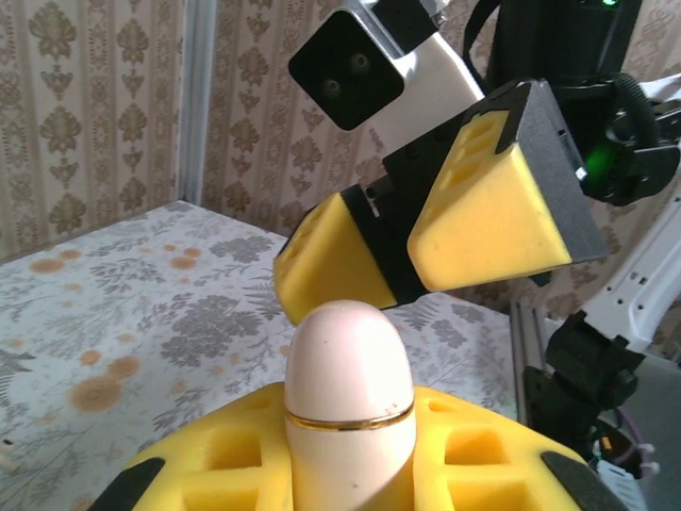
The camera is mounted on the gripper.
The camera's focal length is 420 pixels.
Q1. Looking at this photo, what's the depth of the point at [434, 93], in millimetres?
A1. 180 mm.

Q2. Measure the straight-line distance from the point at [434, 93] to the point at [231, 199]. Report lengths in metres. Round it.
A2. They're about 0.80 m apart.

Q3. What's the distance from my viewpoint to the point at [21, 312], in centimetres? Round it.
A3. Approximately 49 cm.

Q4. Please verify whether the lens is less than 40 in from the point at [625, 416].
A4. yes

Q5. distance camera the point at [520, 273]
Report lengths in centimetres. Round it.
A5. Maybe 11 cm.

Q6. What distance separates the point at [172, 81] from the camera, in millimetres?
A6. Around 801 mm.

